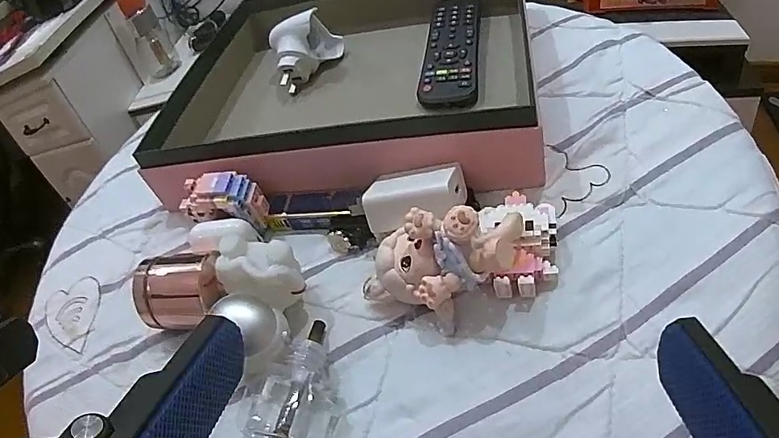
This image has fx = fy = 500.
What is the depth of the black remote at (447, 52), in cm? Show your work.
Real size ≈ 4.4 cm
Endpoints: (424, 52), (478, 54)
Size in the image = √((478 − 424)² + (54 − 52)²) = 54 px
Depth = focal length × real size ÷ size in the image = 500 × 4.4 ÷ 54 = 40.7 cm
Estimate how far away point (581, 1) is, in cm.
106.5
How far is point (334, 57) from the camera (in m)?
0.429
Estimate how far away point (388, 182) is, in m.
0.279
